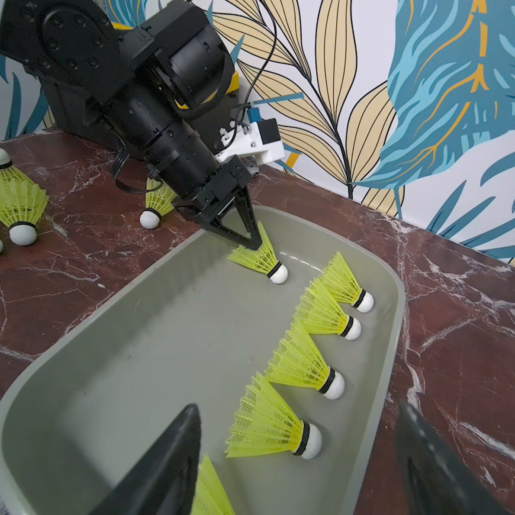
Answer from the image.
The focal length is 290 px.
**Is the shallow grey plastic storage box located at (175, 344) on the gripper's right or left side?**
For the shallow grey plastic storage box located at (175, 344), it's left.

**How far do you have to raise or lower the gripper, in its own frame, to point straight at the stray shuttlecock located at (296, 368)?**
The gripper's vertical error to the stray shuttlecock located at (296, 368), expressed in its own frame, is 5.2 inches down.

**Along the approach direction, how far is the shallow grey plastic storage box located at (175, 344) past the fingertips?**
About 7.1 inches.

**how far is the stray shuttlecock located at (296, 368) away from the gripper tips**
The fingertips are 7.6 inches from the stray shuttlecock located at (296, 368).

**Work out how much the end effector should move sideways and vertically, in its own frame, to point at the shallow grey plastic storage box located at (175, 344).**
To center the shallow grey plastic storage box located at (175, 344) on the tool axis, the gripper moves 5.3 inches left and 5.5 inches down.

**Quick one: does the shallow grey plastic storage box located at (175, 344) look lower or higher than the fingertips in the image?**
The shallow grey plastic storage box located at (175, 344) is higher in the image.

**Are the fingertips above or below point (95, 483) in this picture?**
In the picture, the fingertips are above point (95, 483).

